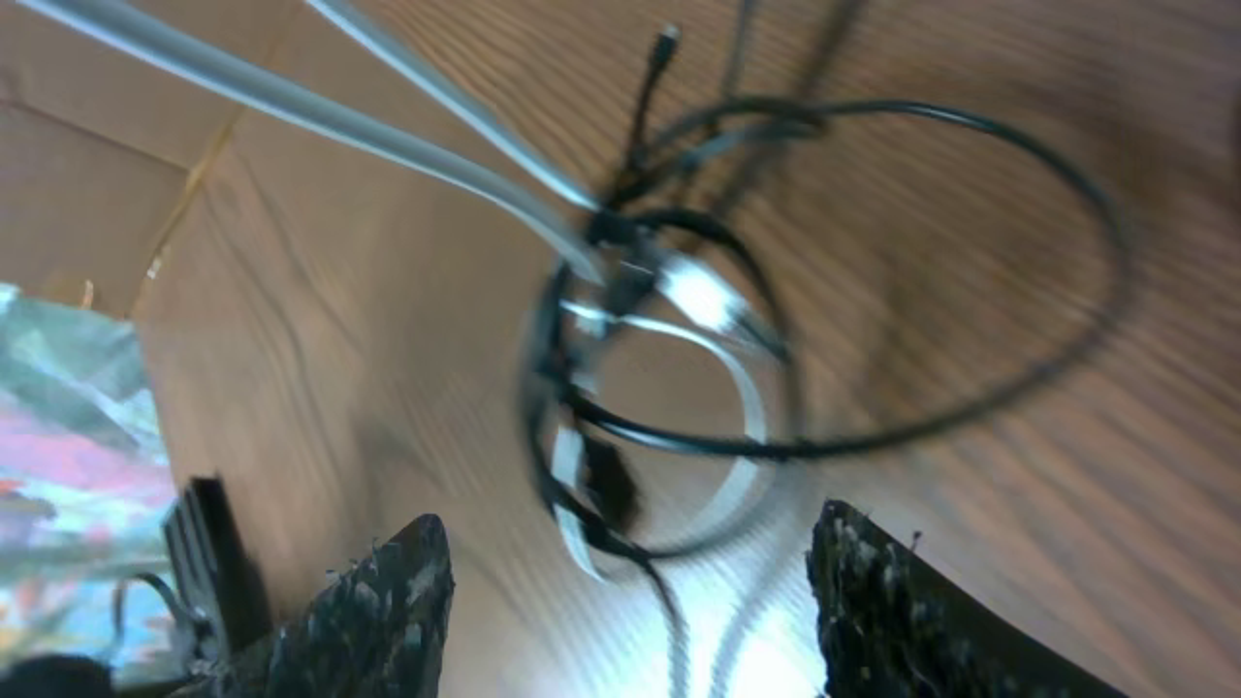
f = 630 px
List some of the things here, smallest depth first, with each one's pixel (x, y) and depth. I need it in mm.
1. black cable: [679, 652]; 281 mm
2. white cable: [730, 497]; 283 mm
3. black cable: [792, 121]; 307 mm
4. black plastic part: [609, 485]; 321 mm
5. black plastic part: [664, 49]; 364 mm
6. black cable: [666, 45]; 365 mm
7. black plastic part: [218, 584]; 472 mm

